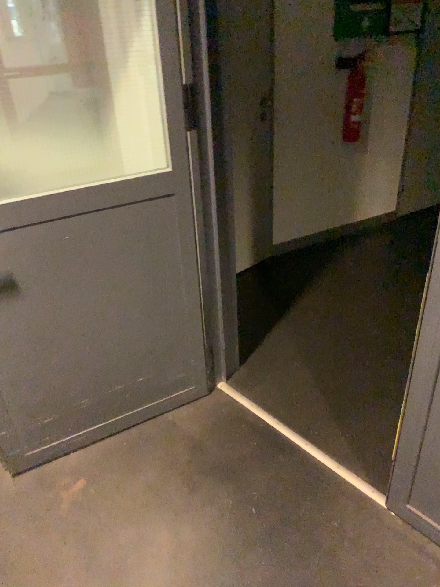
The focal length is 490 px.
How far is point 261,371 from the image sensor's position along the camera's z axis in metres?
2.31

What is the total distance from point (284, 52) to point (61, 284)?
6.37ft

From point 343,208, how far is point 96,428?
2.39 m

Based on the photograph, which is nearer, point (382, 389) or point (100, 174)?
point (100, 174)

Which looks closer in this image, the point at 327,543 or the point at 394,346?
the point at 327,543

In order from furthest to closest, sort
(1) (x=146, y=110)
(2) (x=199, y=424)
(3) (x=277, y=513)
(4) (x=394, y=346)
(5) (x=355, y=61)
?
(5) (x=355, y=61) → (4) (x=394, y=346) → (2) (x=199, y=424) → (3) (x=277, y=513) → (1) (x=146, y=110)

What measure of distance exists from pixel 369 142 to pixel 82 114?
2.45 metres

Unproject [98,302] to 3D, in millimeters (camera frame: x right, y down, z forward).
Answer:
(-423, 55, 1715)

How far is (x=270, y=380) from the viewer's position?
2.24 metres

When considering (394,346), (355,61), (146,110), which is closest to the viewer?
(146,110)

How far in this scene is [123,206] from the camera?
161cm

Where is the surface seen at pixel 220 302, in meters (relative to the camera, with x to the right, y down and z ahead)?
(0.00, 0.07, 2.09)

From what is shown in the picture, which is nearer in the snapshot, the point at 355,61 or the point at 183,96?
the point at 183,96

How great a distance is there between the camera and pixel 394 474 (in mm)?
1545

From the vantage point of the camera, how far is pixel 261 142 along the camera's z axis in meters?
2.91

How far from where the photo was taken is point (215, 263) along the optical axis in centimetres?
198

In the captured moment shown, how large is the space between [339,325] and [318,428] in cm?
76

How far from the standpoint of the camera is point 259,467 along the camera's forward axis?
5.99ft

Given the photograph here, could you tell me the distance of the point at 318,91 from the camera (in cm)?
298

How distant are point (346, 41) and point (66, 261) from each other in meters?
2.26

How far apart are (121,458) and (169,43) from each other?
58.6 inches

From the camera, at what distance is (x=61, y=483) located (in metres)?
1.82

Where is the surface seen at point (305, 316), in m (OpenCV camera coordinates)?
(0.47, 0.16, 2.69)
